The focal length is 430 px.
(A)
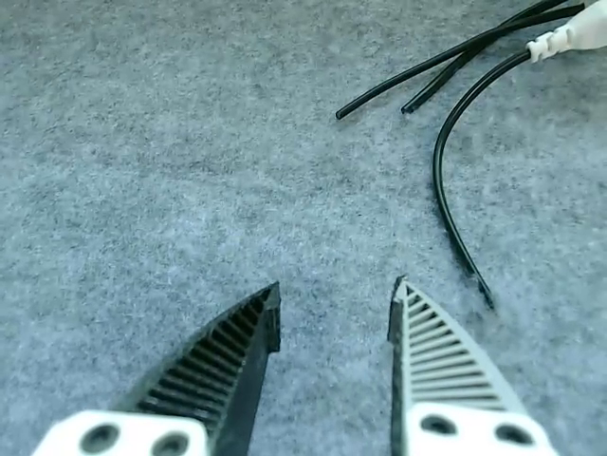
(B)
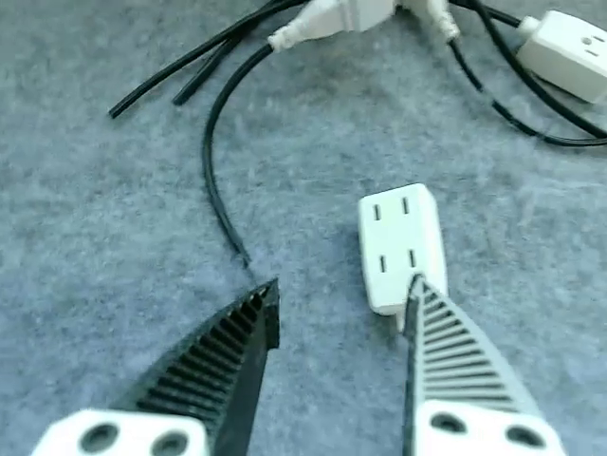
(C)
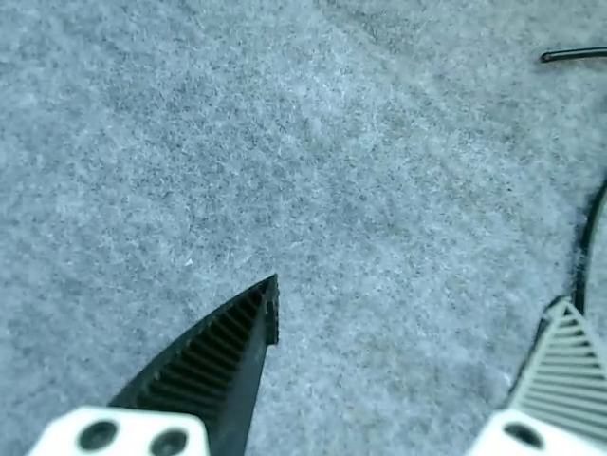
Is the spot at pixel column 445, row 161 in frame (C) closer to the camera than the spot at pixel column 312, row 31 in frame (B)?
yep
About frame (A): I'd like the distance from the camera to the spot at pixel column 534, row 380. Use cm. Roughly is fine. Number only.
14
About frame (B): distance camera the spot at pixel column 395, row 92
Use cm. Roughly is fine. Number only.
23
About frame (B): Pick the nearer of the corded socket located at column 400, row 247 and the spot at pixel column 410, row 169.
corded socket located at column 400, row 247
